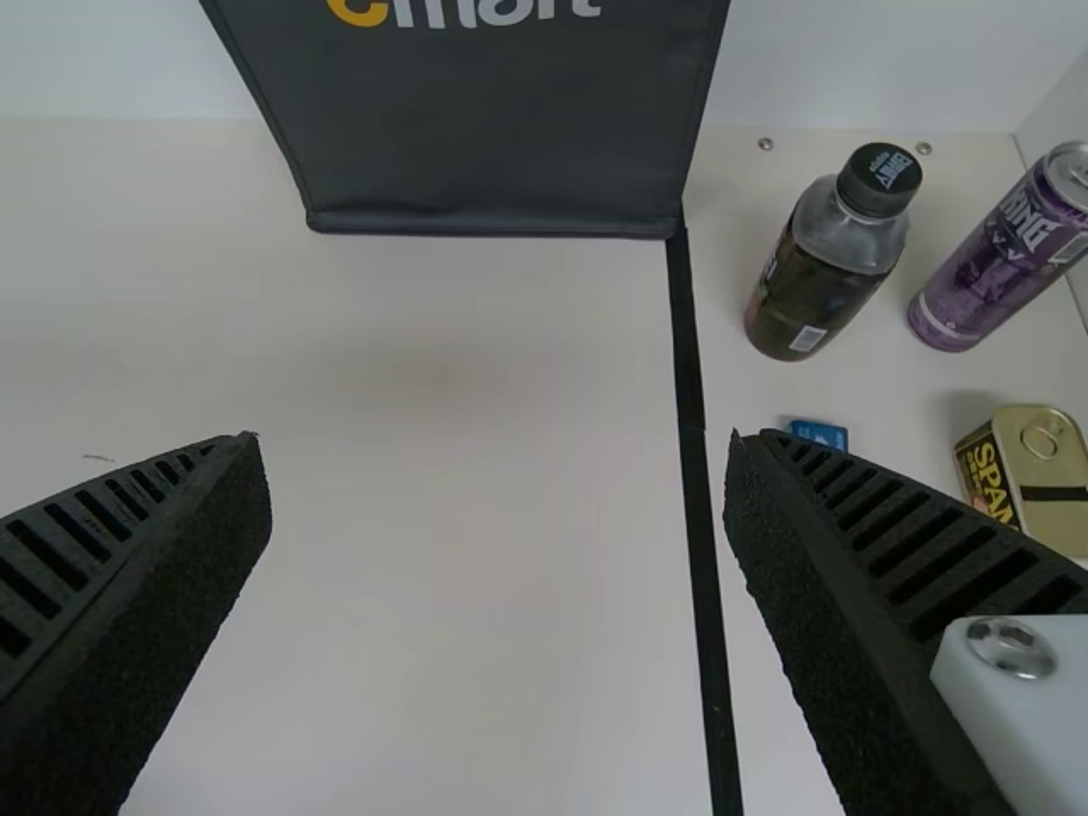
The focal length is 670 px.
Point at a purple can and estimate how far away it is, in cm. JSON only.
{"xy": [1032, 237], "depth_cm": 39.3}
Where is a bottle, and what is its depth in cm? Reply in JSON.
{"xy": [844, 237], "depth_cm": 38.2}
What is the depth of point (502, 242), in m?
0.539
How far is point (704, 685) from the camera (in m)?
0.402
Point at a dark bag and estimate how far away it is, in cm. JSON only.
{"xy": [485, 118], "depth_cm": 44.1}
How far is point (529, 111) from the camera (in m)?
0.437
